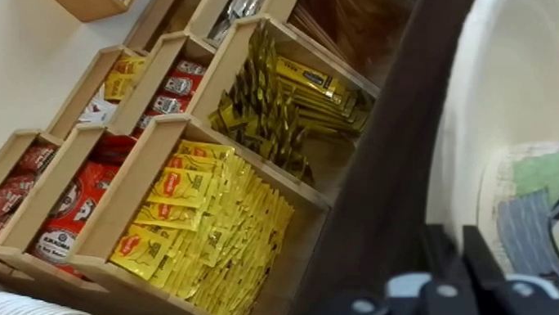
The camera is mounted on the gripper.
The distance between the lens and point (115, 113) is 723 mm.
The distance between the lens and the plain white plate near (530, 60) is 253 mm.
By my estimate, point (295, 111) is 669 mm from the camera.
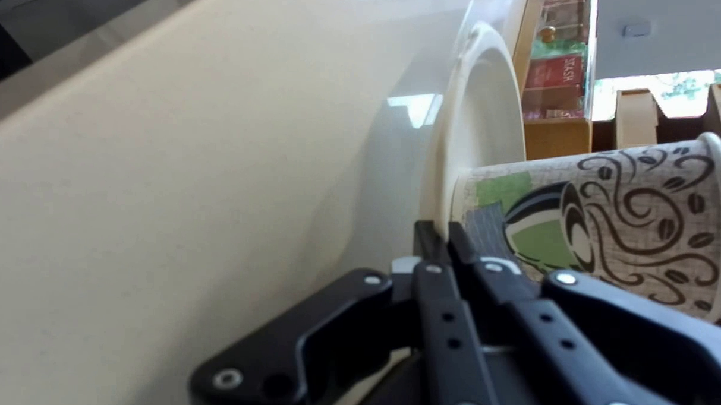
The distance between the lens and point (682, 222) is 166 mm.
The distance between the lens and the table near (211, 182) is 130 mm.
By my estimate, point (375, 53) is 220 mm from the camera.
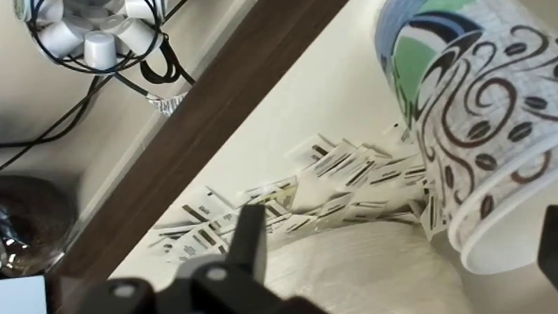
The distance between the lens and point (330, 109) is 294 mm.
The distance between the lens and the patterned cup near (498, 91) is 179 mm.
By my estimate, point (541, 154) is 160 mm from the camera.
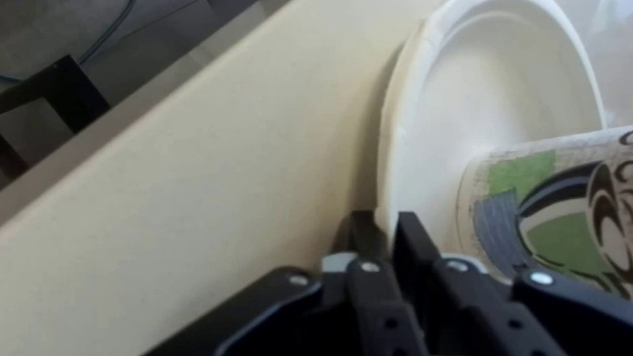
The distance between the lens and the plate near (507, 70) is 251 mm.
The distance between the lens and point (301, 276) is 121 mm.
By my estimate, the cup near (615, 210) is 176 mm from the camera.
